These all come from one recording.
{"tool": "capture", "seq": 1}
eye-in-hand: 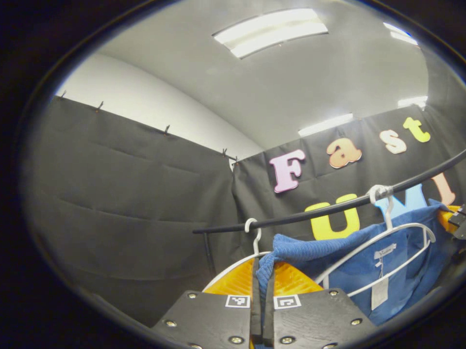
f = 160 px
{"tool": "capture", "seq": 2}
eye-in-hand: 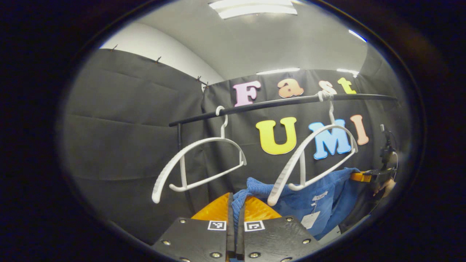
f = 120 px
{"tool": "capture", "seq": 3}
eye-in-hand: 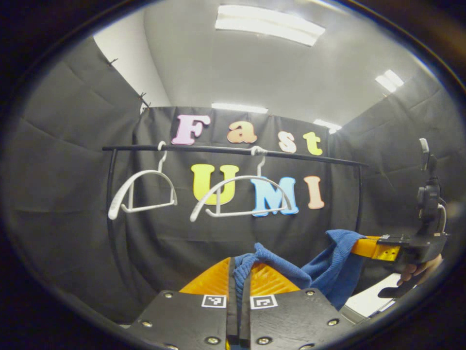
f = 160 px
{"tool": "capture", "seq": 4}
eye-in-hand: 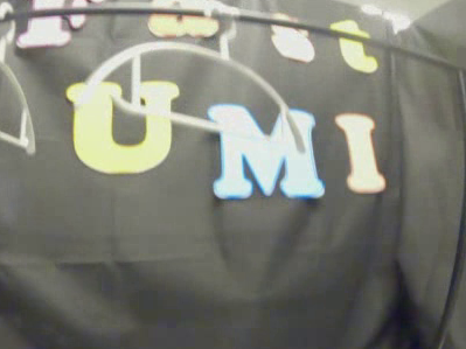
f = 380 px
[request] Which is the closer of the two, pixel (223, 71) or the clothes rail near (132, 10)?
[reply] the clothes rail near (132, 10)
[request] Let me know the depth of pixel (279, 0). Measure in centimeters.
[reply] approx. 138.7 cm
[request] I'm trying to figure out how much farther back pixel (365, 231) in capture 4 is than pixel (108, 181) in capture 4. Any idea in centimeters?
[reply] approx. 22.6 cm
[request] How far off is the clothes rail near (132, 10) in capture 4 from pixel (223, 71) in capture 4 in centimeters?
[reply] approx. 81.8 cm
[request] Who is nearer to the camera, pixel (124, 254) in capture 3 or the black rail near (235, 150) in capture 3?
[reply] the black rail near (235, 150) in capture 3
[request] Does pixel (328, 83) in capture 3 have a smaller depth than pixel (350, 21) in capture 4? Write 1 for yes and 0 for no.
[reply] 0
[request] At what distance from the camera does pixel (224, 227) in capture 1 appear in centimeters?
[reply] approx. 39.3 cm
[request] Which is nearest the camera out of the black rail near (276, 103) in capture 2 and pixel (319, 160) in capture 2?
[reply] the black rail near (276, 103) in capture 2
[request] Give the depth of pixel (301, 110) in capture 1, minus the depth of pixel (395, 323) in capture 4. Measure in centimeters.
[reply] 109.2 cm
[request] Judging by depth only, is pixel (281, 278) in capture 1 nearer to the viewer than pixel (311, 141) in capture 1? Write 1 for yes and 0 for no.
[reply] 1
